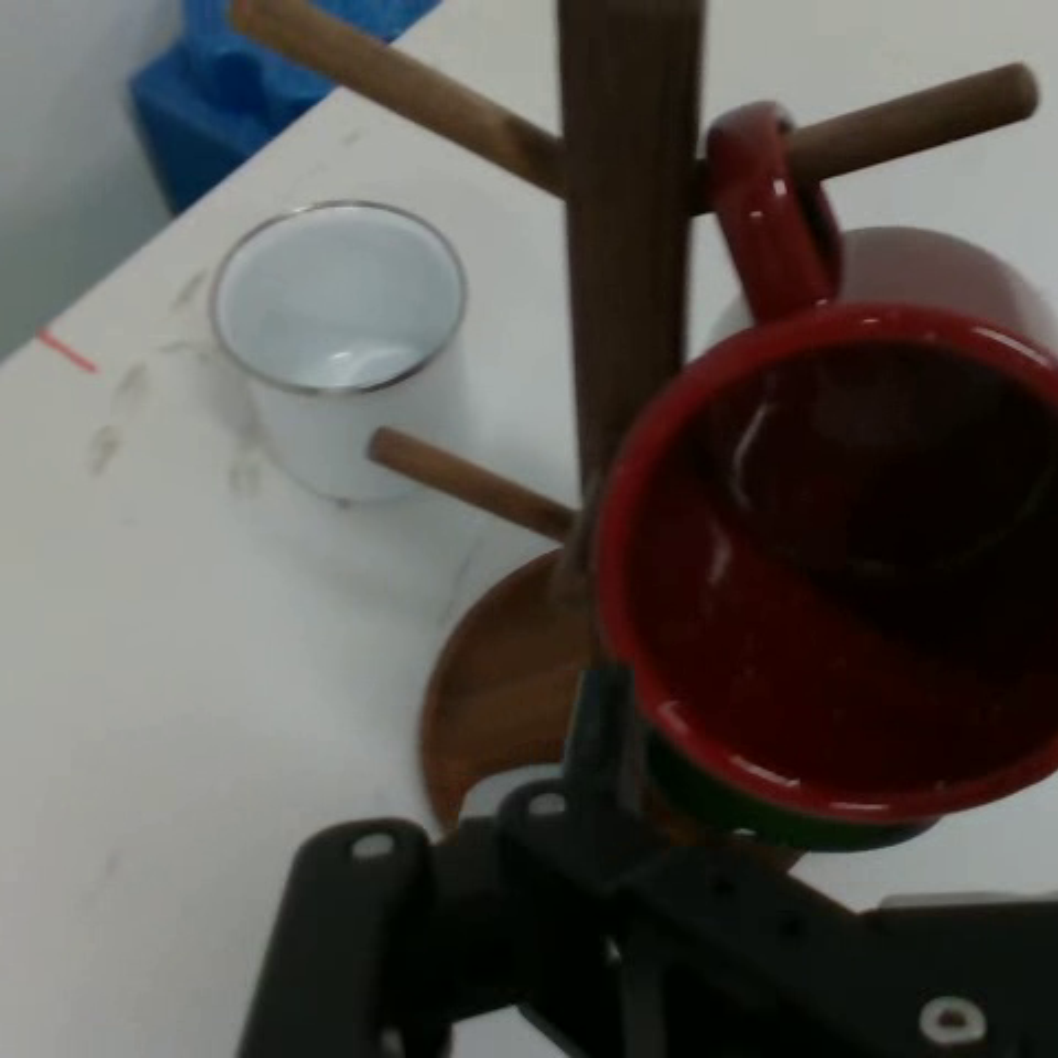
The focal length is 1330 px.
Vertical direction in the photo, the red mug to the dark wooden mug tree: up.
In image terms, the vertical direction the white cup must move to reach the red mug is down.
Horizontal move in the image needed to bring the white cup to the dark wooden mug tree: right.
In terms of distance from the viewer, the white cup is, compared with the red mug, farther.
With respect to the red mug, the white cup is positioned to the left in the frame.
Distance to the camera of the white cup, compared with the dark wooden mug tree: farther.
